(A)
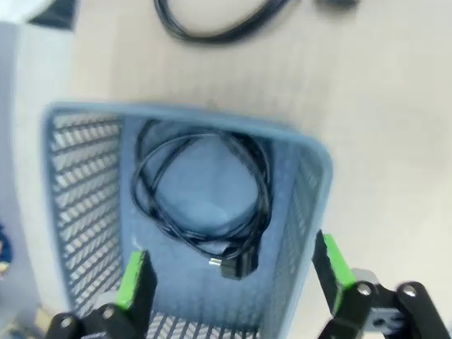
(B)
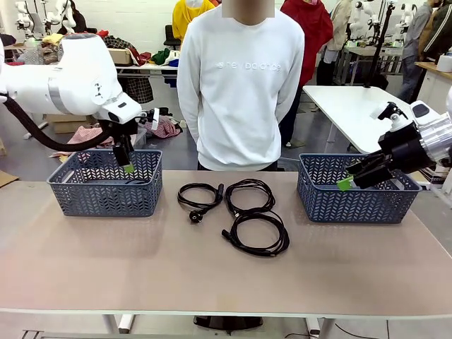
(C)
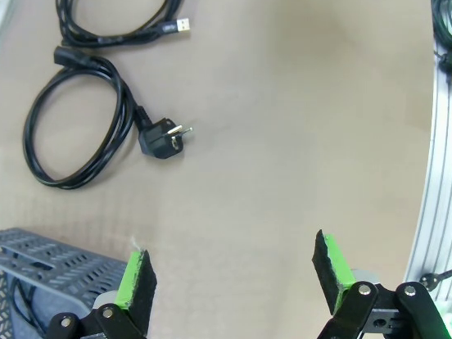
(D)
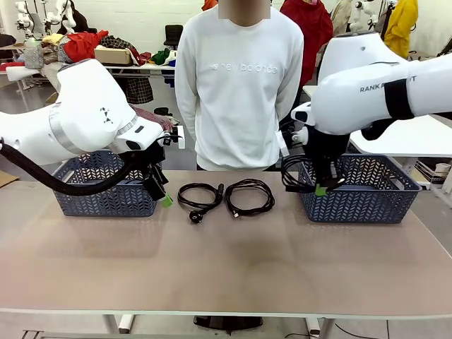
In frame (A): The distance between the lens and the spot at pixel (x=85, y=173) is 274 mm.
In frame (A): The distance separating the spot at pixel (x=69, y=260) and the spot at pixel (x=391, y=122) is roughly 362 mm.
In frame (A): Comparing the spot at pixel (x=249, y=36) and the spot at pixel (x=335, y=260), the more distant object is the spot at pixel (x=249, y=36).
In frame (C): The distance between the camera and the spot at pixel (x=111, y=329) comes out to 80 mm.
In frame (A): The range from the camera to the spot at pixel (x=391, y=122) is 274 mm.
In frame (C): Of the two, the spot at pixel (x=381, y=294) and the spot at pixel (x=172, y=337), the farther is the spot at pixel (x=172, y=337).
